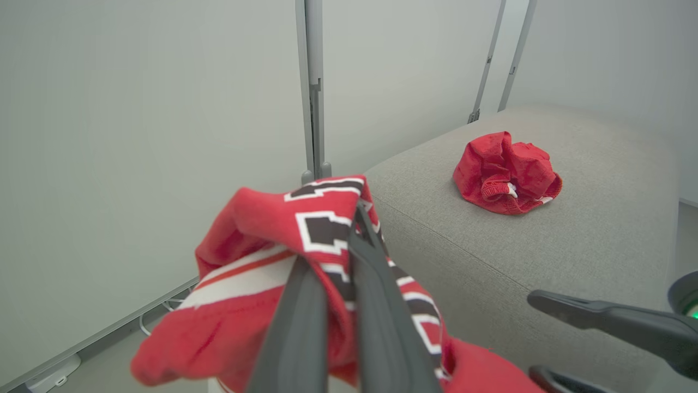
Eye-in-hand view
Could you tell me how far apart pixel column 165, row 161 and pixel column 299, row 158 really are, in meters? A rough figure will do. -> 0.34 meters.
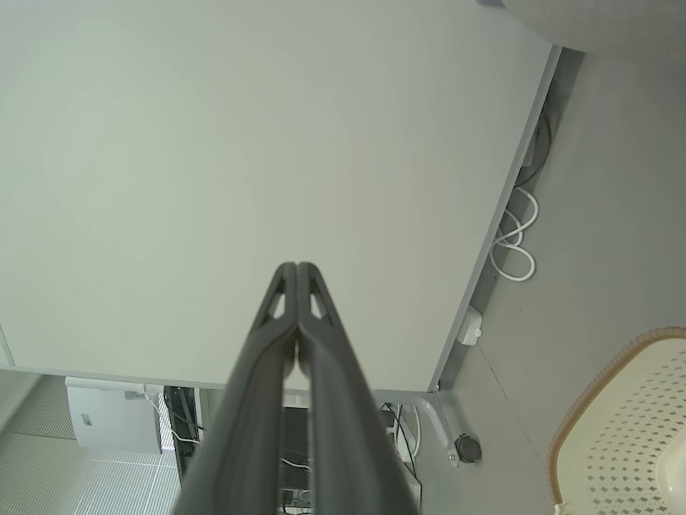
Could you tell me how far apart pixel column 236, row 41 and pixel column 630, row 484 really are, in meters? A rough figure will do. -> 0.87 meters.
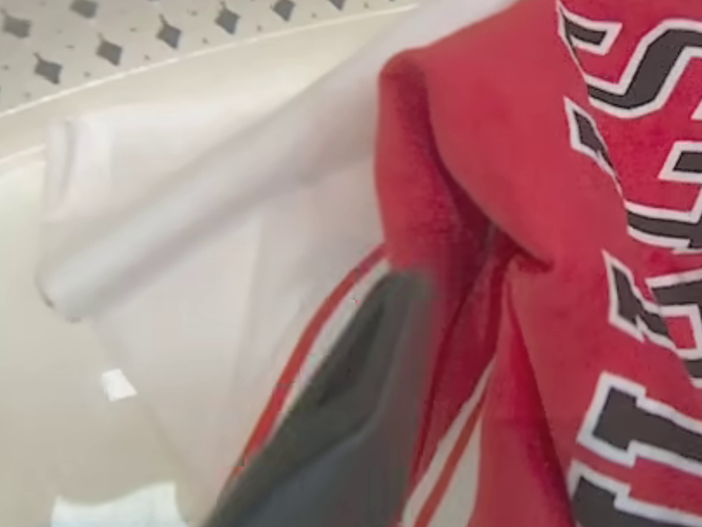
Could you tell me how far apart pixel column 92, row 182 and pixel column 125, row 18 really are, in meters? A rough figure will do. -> 0.05 meters.
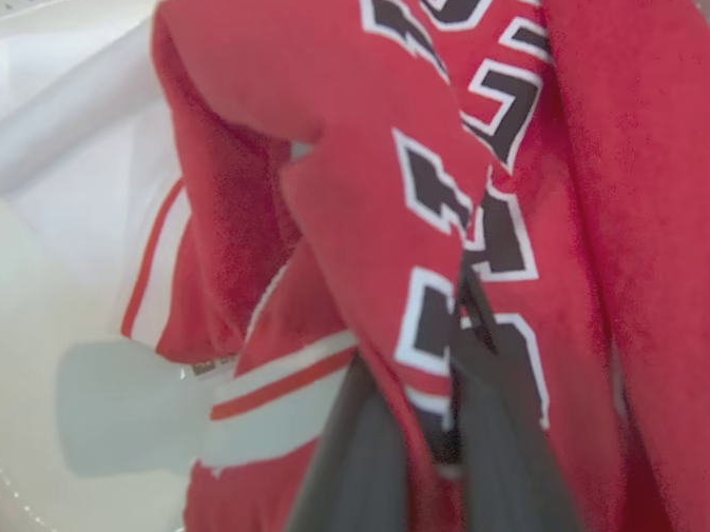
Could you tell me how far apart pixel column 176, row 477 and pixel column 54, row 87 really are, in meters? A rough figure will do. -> 0.14 meters.
